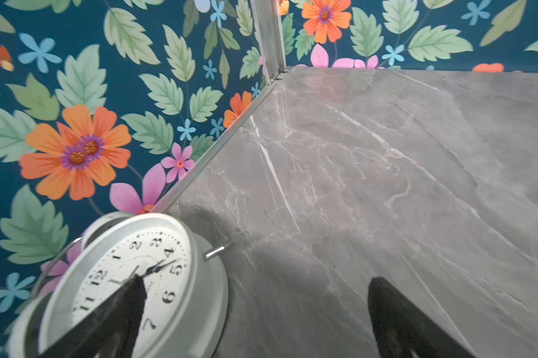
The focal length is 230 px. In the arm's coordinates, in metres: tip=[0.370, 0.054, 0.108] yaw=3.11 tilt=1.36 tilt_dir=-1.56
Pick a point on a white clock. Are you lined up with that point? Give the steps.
White clock: pixel (156, 254)
Spot straight below the gripper: (281, 354)
Offset right in the picture ≈ -0.080 m
Offset up in the picture ≈ 0.048 m
Picture right, in the arm's axes = (cos(yaw), sin(yaw)) = (cos(3.11), sin(3.11)) = (-1.000, 0.032)
Picture up, in the arm's axes = (-sin(yaw), cos(yaw)) = (-0.032, -1.000)
Move = offset right × picture right + offset up × picture up = -0.080 × (-1.000, 0.032) + 0.048 × (-0.032, -1.000) = (0.078, -0.051) m
Target = tip + move = (0.370, 0.054) + (0.078, -0.051) = (0.448, 0.003) m
Length of the move = √(0.078² + (-0.051)²) = 0.093 m
Lined up (within 0.02 m)? 0.093 ≥ 0.02, so no
